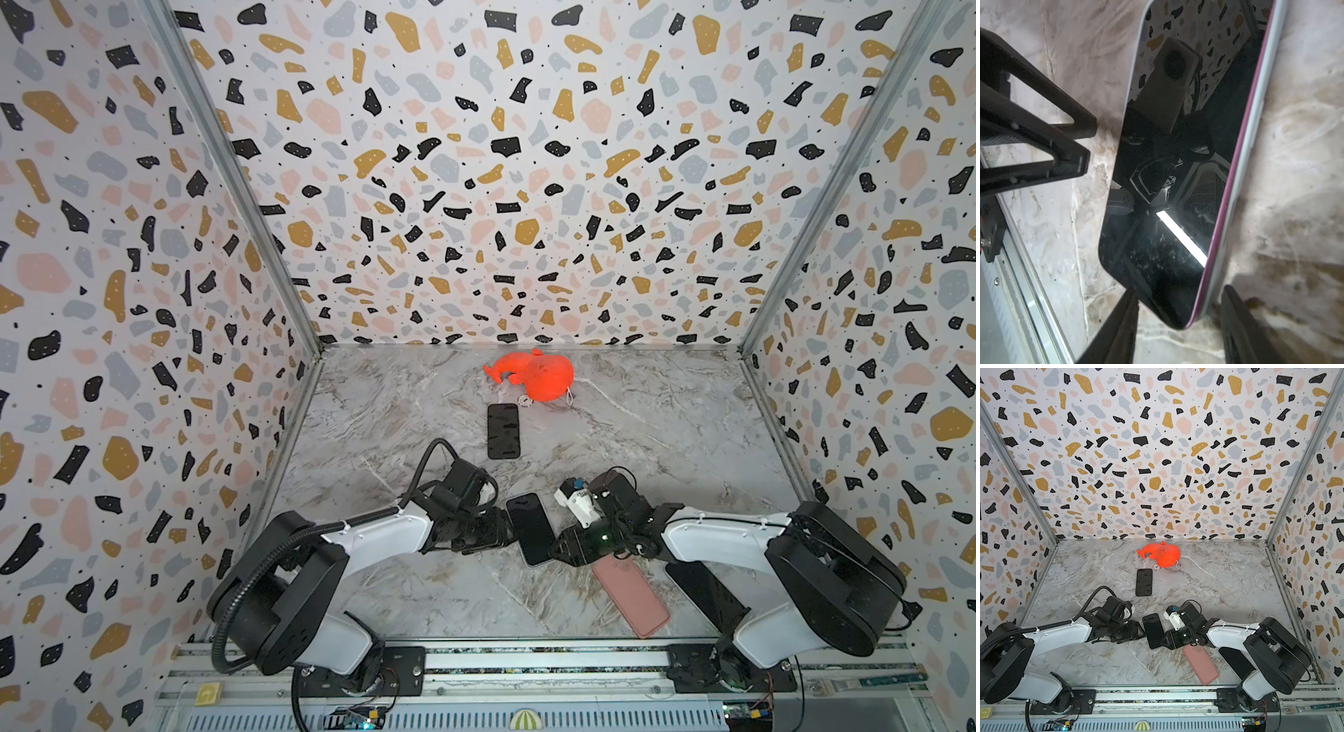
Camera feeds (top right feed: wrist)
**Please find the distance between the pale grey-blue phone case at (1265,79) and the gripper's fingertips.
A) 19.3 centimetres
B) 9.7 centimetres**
B

